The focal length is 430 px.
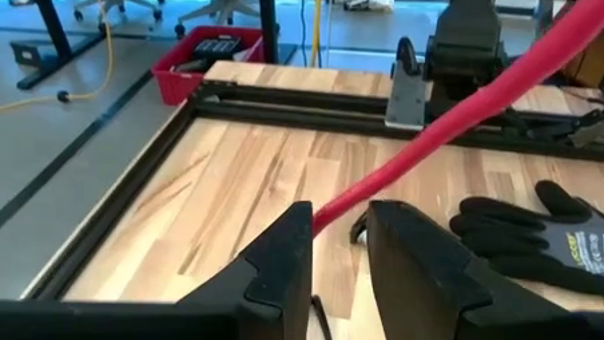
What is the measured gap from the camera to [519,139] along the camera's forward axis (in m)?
0.548

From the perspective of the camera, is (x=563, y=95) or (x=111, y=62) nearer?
(x=563, y=95)

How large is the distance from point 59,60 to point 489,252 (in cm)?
285.4

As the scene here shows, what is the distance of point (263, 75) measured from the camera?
725 mm

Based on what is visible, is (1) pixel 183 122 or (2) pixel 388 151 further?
(1) pixel 183 122

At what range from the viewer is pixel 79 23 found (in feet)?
10.114

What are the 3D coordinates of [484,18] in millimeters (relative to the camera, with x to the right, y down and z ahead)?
(204, -170, 479)

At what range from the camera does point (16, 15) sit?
329.8cm

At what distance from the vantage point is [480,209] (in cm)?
45.9

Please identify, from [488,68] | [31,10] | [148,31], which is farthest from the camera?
[31,10]

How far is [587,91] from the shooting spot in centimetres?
64.9

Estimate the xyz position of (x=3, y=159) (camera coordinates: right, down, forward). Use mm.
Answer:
(-1343, -45, 1894)

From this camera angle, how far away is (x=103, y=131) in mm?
2038

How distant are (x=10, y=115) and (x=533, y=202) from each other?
247.4 cm

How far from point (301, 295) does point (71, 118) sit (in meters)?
2.382

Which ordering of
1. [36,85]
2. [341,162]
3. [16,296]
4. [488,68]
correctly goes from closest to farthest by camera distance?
[488,68] < [341,162] < [16,296] < [36,85]

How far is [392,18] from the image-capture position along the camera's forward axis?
2.904 meters

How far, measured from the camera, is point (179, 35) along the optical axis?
282.8cm

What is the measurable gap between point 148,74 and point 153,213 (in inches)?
85.87

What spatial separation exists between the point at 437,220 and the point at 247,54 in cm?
177.8

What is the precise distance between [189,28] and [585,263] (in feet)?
9.492

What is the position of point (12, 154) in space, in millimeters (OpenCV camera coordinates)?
(-1322, -70, 1926)

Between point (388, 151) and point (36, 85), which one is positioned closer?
point (388, 151)
